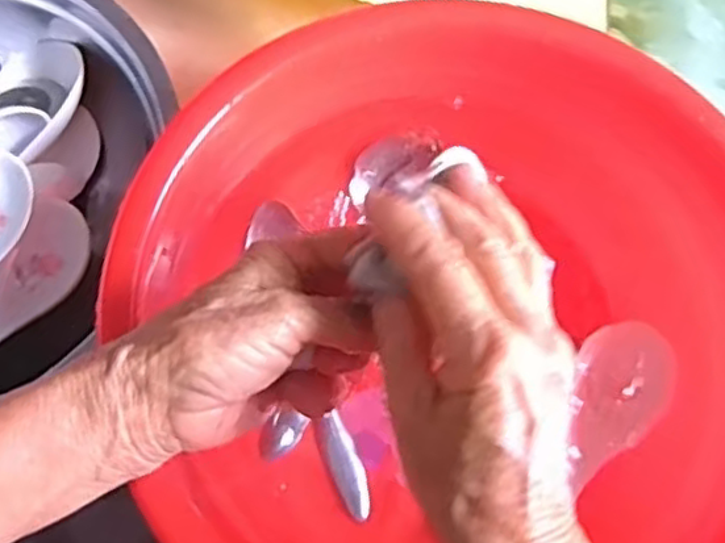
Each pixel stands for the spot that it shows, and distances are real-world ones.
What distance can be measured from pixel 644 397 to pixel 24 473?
0.284 metres

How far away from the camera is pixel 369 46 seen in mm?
403

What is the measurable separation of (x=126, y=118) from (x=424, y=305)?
0.819 feet

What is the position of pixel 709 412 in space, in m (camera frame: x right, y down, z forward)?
(0.157, 0.065, 0.392)

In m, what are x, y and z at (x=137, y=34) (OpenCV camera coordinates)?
(-0.116, -0.122, 0.410)

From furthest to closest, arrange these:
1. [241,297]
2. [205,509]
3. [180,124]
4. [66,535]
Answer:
[66,535], [180,124], [205,509], [241,297]

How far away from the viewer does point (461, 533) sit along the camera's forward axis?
27.0cm

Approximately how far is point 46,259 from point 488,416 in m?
0.251

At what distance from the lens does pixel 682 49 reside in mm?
516

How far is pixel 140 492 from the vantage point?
1.043 ft

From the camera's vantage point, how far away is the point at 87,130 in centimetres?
44.4

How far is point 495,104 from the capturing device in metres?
0.432

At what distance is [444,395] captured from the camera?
0.918 ft

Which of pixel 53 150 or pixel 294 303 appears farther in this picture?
pixel 53 150

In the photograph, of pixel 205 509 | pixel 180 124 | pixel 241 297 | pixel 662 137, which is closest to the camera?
pixel 241 297

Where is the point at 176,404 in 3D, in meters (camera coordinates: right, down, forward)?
(-0.068, 0.049, 0.292)

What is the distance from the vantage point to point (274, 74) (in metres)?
0.386

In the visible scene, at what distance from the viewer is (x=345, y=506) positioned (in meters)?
0.401

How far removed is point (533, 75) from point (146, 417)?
0.836 ft

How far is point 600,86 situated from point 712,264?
0.100 meters

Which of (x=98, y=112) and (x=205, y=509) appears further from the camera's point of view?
(x=98, y=112)

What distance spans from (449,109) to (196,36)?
0.163m

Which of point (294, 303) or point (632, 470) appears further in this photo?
point (632, 470)
